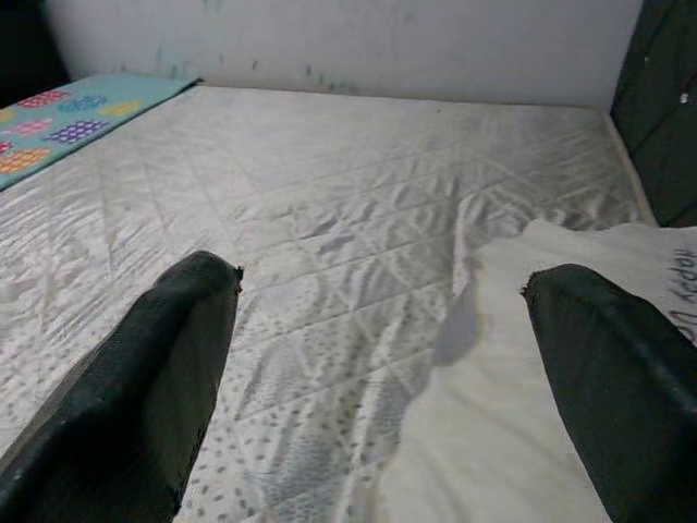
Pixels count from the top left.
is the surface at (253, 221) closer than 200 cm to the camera Yes
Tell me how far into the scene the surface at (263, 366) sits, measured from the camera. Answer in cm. 54.1 cm
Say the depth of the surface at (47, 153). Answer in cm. 107.3 cm
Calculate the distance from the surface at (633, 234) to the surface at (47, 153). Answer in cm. 120.9 cm
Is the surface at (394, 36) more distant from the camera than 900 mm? Yes
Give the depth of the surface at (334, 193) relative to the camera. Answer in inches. 33.9 in
